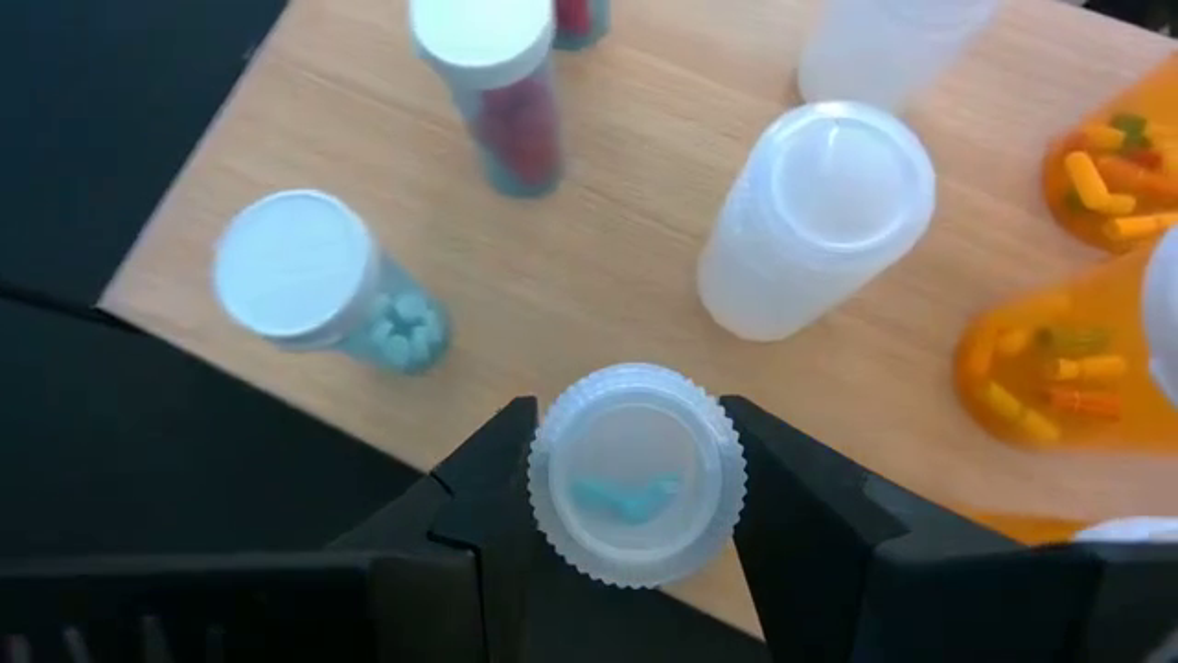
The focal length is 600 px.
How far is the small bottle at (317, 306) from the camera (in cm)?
9.9
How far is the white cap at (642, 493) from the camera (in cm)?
8.2
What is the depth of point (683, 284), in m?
0.160
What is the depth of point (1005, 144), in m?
0.163
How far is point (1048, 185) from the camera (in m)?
0.158
